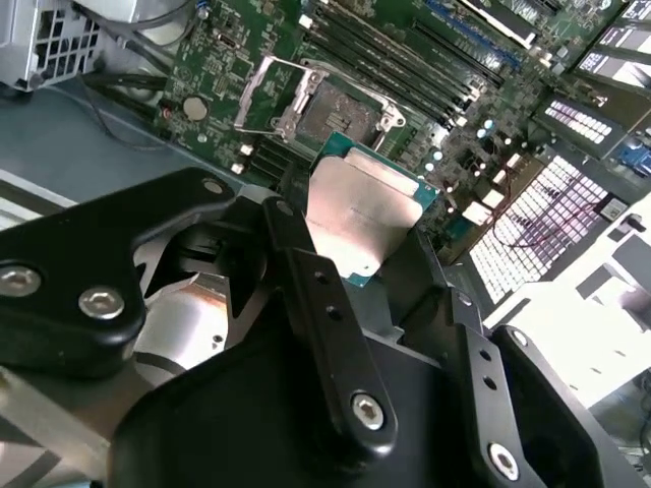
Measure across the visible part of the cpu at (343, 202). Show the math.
Physical span ≈ 4.2 cm
Edge pixels: (309, 179), (402, 241)
Apparent span = √((402 − 309)² + (241 − 179)²) = 112 px
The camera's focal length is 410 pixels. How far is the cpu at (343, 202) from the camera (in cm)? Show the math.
Depth = focal length × physical span / apparent span = 410 × 4.2 / 112 = 15.4 cm
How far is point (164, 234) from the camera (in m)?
0.087
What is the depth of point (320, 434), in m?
0.061
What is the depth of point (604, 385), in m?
0.559
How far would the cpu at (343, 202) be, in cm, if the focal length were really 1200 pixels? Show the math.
Depth = focal length × physical span / apparent span = 1200 × 4.2 / 112 = 45.0 cm
